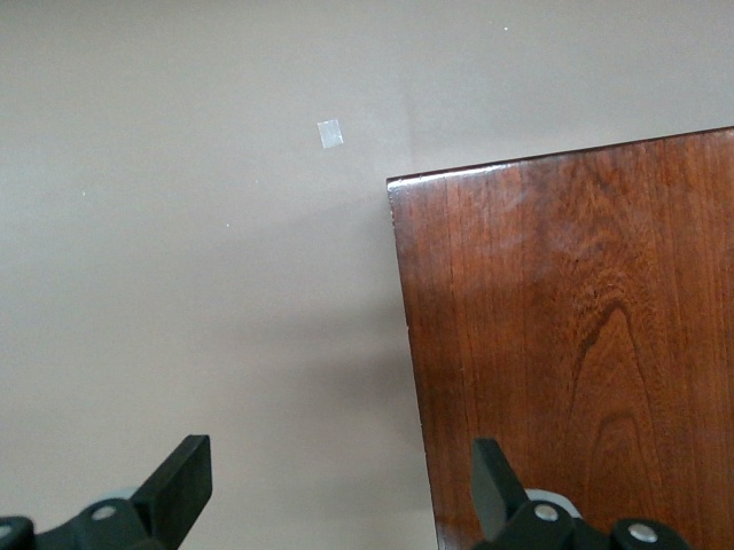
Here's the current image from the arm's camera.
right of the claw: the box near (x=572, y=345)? Yes.
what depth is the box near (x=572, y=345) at Roughly 33.6 cm.
